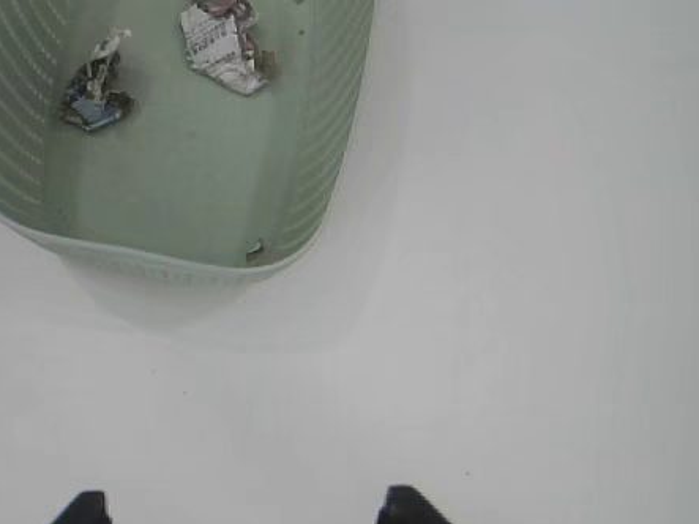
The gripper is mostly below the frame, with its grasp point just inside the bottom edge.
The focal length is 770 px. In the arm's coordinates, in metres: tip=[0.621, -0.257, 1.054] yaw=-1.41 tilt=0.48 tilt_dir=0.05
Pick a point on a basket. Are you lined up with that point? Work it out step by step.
Basket: at (166, 160)
Where the gripper would land: (200, 424)
Gap right in the image ~ -0.016 m
Gap up in the image ~ 0.136 m
Image right, in the arm's axes = (cos(yaw), sin(yaw)) = (cos(-1.41), sin(-1.41)) = (0.160, -0.987)
Image up, in the arm's axes = (-sin(yaw), cos(yaw)) = (0.987, 0.160)
Move = gap right * image right + gap up * image up = -0.016 * (0.160, -0.987) + 0.136 * (0.987, 0.160) = (0.132, 0.038) m
New position = tip + move = (0.621, -0.257) + (0.132, 0.038) = (0.753, -0.219) m
Length of the move = sqrt(0.132**2 + 0.038**2) = 0.137 m
Lined up (within 0.02 m)? 0.137 >= 0.02, so no
